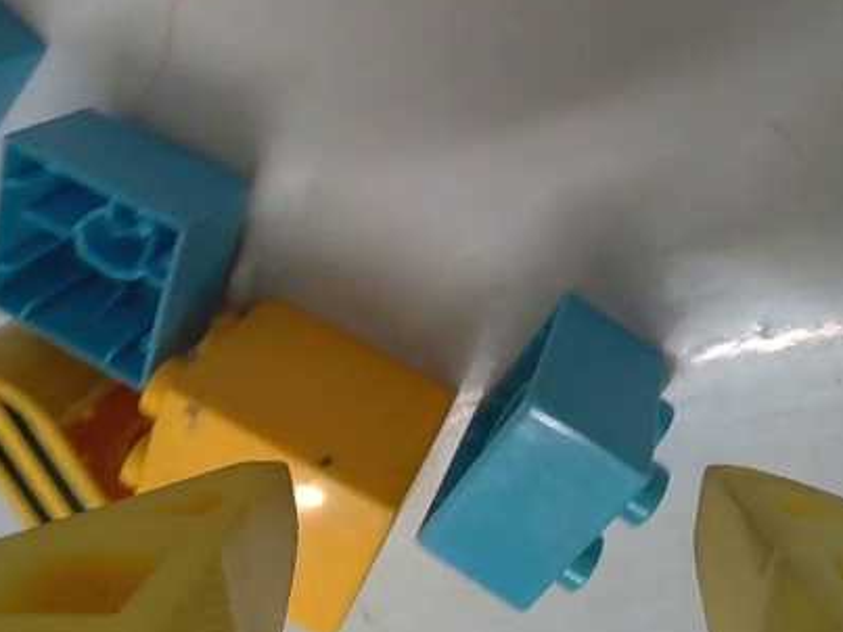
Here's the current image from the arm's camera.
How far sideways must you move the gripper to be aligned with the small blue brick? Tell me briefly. From here, 0.7 centimeters to the right.
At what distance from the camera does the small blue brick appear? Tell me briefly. Close to 10.5 centimeters.
